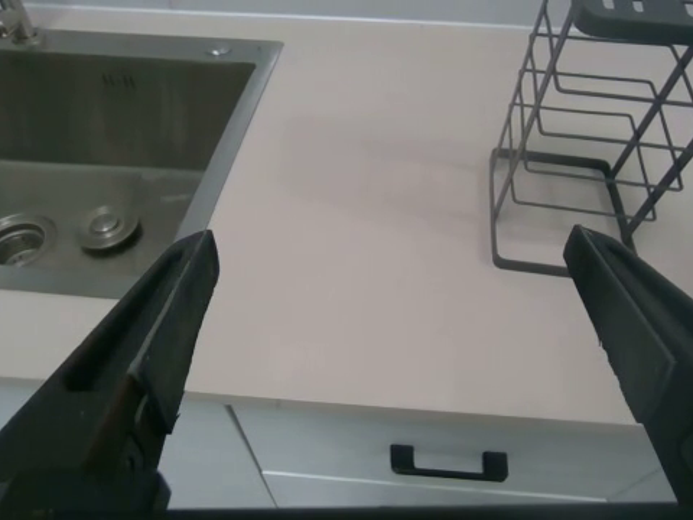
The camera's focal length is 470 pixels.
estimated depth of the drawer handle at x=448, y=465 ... 0.444 m
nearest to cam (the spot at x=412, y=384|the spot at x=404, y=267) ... The spot at x=412, y=384
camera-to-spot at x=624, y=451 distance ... 0.393 m
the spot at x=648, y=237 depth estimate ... 0.425 m
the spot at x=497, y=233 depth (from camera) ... 0.421 m
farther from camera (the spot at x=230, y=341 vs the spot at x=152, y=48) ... The spot at x=152, y=48
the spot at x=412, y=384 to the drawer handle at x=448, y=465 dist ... 0.166 m
